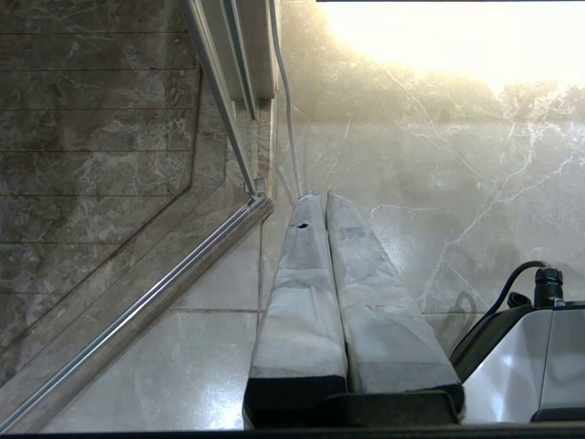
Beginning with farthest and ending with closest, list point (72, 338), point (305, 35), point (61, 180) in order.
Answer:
point (305, 35) → point (61, 180) → point (72, 338)

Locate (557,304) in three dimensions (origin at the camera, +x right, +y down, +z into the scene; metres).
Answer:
(0.235, 0.076, 0.352)

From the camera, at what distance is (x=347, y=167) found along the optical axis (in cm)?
63.6

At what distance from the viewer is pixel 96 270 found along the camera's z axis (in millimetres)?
563

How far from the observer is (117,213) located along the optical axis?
1.927ft

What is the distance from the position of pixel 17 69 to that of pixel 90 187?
25.7 centimetres

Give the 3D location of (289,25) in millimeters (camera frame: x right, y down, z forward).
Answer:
(-7, -334, 684)

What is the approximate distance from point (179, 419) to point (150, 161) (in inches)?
14.83

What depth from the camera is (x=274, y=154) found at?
614 millimetres

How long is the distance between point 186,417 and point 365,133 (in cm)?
50.3

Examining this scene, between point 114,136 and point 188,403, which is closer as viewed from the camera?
point 188,403

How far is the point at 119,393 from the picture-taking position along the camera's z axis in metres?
0.54

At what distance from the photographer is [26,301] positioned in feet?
1.81

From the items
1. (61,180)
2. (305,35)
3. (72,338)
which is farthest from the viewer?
(305,35)

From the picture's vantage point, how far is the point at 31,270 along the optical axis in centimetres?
56.1

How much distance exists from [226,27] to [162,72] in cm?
31.2

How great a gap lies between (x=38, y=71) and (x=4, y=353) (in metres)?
0.45

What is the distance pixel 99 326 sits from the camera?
1.743 feet

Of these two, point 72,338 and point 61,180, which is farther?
point 61,180

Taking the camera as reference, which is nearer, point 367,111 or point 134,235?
point 134,235

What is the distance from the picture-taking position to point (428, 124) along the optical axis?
0.66 m

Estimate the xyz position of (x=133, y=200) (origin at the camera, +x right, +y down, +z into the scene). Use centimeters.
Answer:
(-24.1, -2.9, 59.4)

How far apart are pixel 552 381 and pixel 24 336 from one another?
632 mm
